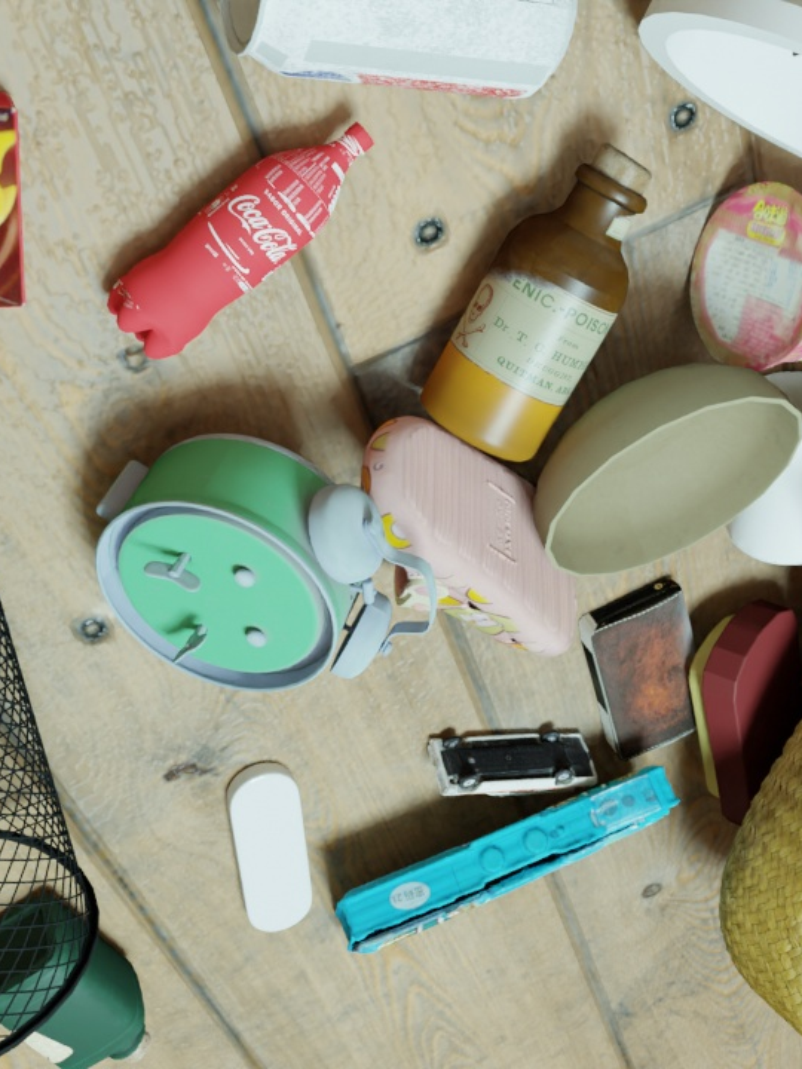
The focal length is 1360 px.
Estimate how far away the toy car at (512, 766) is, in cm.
87.6
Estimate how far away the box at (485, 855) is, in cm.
88.8
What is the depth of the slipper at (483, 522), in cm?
73.9
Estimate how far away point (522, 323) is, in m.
0.650
